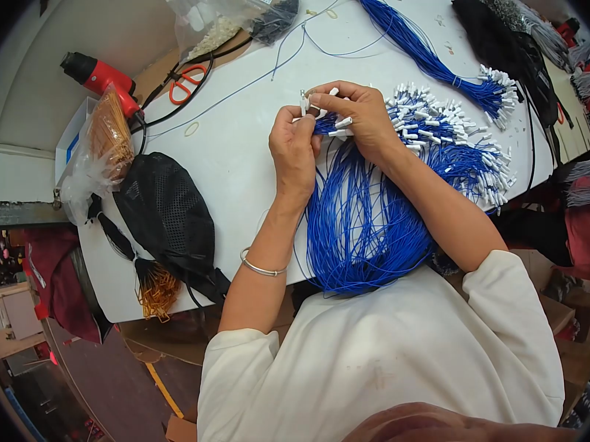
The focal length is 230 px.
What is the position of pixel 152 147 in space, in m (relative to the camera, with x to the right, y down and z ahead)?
(-0.286, -0.147, 0.372)

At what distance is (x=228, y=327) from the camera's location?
0.944ft

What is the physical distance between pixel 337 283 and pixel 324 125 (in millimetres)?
219

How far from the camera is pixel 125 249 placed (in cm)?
35.6

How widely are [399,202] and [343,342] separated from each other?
19.5 centimetres

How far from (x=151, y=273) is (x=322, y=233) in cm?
29.8

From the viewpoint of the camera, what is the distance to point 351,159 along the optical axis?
1.003 feet

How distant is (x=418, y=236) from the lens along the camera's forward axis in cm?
28.4

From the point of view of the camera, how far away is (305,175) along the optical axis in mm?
257

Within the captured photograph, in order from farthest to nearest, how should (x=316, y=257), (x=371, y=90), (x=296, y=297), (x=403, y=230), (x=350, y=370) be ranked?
(x=296, y=297)
(x=316, y=257)
(x=403, y=230)
(x=371, y=90)
(x=350, y=370)

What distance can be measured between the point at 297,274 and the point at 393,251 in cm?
14.3

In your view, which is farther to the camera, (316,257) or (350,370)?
(316,257)

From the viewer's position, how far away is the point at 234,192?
1.131ft

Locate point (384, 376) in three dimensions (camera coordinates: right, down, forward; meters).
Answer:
(0.078, 0.138, 0.154)

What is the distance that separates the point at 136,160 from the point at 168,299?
0.893 feet

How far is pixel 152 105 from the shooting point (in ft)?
1.233

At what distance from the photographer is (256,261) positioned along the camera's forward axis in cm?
28.3

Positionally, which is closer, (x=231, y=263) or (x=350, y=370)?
(x=350, y=370)

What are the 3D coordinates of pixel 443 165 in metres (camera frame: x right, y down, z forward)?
(0.215, -0.082, 0.272)

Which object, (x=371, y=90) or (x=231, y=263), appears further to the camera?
(x=231, y=263)

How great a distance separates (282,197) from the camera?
10.61 inches

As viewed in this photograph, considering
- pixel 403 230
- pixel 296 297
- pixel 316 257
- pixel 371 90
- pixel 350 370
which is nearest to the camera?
pixel 350 370

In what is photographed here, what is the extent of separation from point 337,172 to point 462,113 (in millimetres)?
239
